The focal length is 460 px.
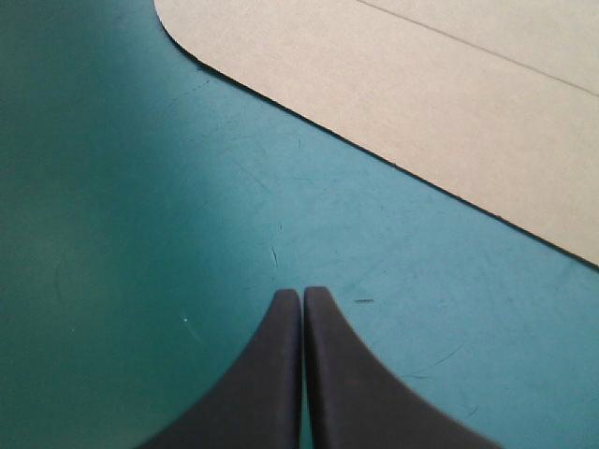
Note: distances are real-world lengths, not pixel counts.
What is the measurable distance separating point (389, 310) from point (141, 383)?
0.114m

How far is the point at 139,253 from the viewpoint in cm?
23.0

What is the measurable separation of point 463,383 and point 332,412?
0.152 metres

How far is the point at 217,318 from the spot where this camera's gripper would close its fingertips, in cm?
10.4

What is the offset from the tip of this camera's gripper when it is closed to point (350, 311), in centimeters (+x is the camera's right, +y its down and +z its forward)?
(2.3, 1.8, 9.1)

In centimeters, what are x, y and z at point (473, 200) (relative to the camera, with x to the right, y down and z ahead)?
(8.8, 0.0, 23.0)

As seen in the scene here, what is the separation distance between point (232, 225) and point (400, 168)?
9.2 centimetres

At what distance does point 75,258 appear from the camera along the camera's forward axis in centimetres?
23.1

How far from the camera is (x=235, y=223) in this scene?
0.234 metres

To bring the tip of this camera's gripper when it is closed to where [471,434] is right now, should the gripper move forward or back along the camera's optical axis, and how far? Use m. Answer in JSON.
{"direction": "back", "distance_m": 0.061}

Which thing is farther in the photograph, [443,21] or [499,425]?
[443,21]

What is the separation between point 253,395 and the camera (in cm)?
7.2

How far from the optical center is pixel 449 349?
0.201 meters

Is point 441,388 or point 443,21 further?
point 443,21

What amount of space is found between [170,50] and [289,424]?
26.6 cm

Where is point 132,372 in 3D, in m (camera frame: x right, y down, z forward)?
(-0.072, 0.076, 0.206)

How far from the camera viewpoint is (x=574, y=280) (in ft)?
0.693

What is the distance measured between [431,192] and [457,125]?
0.043m

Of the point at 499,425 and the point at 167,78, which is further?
the point at 167,78

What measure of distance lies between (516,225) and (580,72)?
0.344 ft

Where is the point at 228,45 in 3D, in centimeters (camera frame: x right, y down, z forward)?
(-4.1, -9.6, 28.6)

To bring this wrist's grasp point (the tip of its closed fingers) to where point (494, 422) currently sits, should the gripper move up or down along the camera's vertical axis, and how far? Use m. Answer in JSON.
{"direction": "down", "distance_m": 0.058}

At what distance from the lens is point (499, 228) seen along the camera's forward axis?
0.733 ft

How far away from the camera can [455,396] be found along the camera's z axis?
0.194 m

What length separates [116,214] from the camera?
0.788 ft
